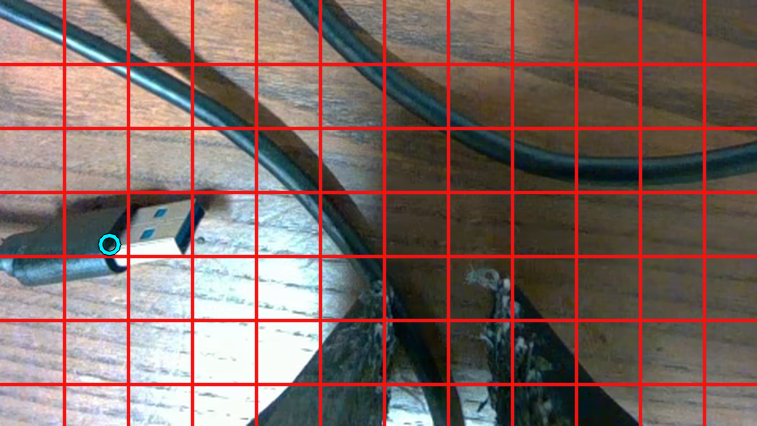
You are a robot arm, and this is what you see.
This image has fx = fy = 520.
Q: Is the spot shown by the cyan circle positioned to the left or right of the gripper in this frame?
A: Left
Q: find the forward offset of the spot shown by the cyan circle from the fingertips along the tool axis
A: 5 millimetres
